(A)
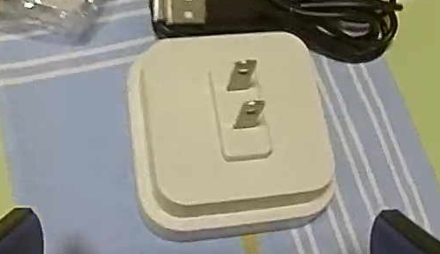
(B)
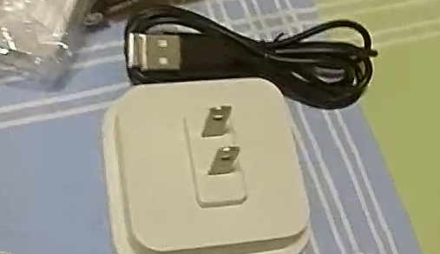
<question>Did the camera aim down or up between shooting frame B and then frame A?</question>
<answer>down</answer>
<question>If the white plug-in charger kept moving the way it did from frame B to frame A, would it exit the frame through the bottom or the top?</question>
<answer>the top</answer>
